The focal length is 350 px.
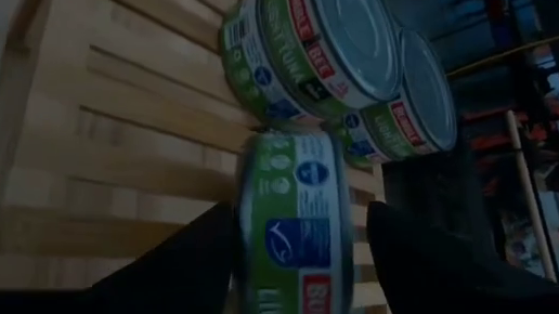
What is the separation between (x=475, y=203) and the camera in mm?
2125

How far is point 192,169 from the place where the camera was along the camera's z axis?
6.29 inches

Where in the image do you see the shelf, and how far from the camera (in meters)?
(113, 131), 0.135 meters

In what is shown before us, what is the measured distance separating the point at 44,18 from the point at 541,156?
9.659 ft

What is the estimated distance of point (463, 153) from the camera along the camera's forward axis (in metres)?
2.24

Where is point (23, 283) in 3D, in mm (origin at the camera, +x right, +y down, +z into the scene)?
(-78, 39, 104)

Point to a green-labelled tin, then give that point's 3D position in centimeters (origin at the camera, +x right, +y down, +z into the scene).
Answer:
[293, 241], at (0.3, 2.2, 9.1)

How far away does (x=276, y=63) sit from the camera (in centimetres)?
16.3

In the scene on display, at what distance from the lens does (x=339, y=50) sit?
5.92 inches

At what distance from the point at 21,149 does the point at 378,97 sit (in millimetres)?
146

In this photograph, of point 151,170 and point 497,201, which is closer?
point 151,170

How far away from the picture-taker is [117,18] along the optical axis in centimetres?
14.7

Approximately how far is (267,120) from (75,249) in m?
0.11

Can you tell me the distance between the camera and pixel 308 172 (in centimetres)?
9.9

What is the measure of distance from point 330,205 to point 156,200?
8.0 centimetres

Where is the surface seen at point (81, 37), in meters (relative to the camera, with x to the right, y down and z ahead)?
(-0.077, -0.047, 0.133)

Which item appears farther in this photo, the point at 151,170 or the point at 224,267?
the point at 151,170

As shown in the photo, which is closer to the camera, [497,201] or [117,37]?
[117,37]

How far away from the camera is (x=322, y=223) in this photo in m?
0.09
